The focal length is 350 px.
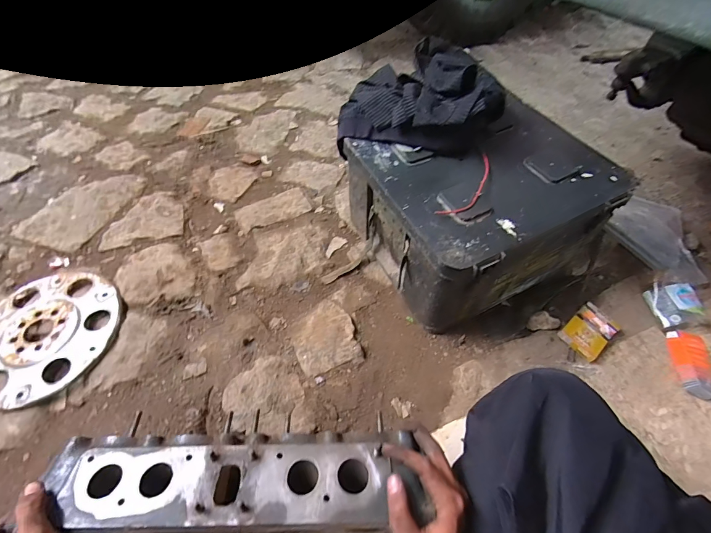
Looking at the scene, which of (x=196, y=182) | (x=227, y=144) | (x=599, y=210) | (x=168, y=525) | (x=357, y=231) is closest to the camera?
(x=168, y=525)

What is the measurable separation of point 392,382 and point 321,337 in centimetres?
14.9

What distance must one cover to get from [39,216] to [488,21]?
1.54m

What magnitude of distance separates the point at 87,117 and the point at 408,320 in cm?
117.2

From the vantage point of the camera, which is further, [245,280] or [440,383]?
[245,280]

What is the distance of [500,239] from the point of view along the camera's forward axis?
0.51 metres

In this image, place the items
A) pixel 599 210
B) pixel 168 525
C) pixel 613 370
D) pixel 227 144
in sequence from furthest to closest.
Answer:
pixel 227 144 > pixel 613 370 > pixel 599 210 > pixel 168 525

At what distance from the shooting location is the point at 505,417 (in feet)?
1.31

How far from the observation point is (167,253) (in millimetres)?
760

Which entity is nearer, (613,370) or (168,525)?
(168,525)

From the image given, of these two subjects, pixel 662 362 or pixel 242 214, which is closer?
pixel 662 362

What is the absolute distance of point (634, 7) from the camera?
347 millimetres

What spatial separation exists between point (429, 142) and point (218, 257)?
0.50 metres

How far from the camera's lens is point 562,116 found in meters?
1.08

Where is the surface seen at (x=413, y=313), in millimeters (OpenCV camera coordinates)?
(113, 92, 682)

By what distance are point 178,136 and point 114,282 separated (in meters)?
0.54

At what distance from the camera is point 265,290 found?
0.72 m

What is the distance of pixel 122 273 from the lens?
724mm

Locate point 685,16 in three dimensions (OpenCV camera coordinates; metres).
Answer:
(0.301, -0.228, 0.319)

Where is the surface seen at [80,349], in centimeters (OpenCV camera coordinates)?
(-48.9, 14.8, 62.1)

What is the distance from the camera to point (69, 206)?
33.03 inches

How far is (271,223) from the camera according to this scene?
82.6 cm

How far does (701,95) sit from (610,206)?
17.8 cm
